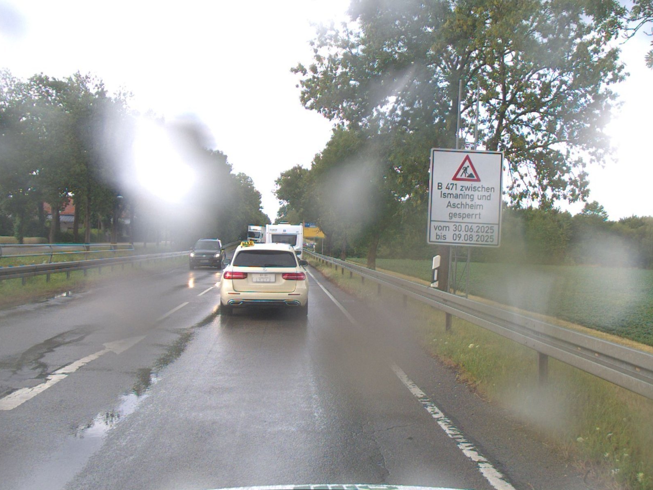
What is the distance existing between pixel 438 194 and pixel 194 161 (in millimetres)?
55384

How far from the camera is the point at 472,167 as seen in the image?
59.3 feet

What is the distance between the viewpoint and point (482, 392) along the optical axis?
680 cm

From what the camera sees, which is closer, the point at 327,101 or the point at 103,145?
the point at 327,101

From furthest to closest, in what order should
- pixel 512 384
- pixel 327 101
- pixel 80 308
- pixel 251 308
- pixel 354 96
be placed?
pixel 354 96, pixel 327 101, pixel 80 308, pixel 251 308, pixel 512 384

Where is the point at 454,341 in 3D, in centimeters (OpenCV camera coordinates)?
(187, 135, 968)

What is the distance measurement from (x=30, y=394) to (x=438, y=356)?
511 cm

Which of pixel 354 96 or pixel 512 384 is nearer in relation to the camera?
pixel 512 384

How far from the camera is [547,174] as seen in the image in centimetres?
2235

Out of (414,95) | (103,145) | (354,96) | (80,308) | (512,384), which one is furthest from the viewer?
(103,145)

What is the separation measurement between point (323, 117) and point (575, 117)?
10445 mm

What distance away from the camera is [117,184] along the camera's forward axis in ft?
167

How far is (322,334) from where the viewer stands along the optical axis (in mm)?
11240

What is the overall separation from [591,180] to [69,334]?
69.4 ft

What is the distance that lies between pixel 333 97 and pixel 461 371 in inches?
789

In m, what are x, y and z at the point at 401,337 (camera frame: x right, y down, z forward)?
(1.24, 1.46, 10.89)

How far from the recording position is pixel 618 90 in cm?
2105

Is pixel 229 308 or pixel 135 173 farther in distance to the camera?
pixel 135 173

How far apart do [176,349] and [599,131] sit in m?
19.0

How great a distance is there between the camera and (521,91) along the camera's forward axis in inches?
833

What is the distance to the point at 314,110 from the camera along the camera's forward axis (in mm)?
26350

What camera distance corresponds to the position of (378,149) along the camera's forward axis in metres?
25.9

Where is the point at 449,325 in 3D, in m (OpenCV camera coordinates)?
(2.04, 1.27, 10.97)
